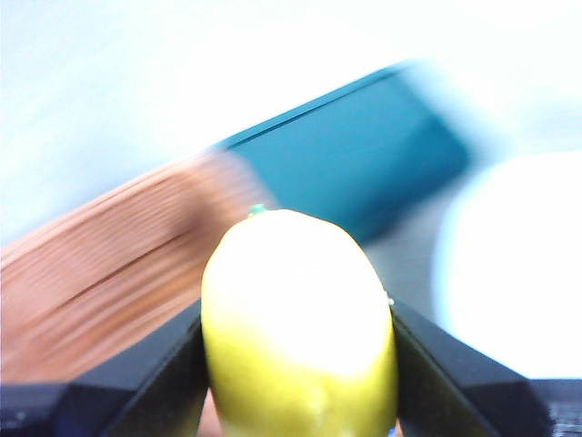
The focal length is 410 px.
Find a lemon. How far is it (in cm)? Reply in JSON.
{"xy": [297, 332], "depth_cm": 9.6}
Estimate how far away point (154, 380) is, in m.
0.093
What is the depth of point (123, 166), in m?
0.381
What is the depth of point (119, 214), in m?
0.311
